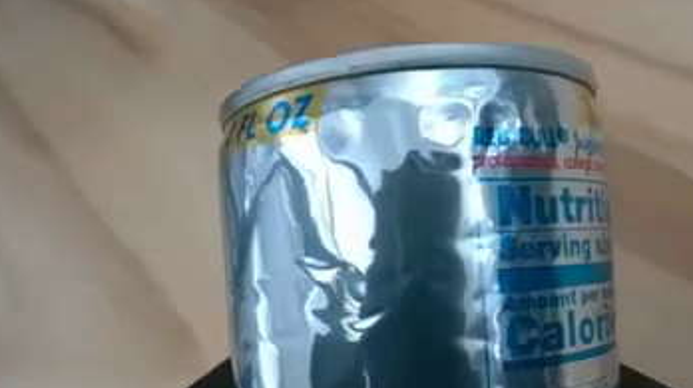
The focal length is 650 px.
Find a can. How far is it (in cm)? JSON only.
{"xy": [419, 225], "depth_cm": 7.0}
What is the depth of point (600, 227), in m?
0.082
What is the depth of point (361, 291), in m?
0.072
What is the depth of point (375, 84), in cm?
7.3
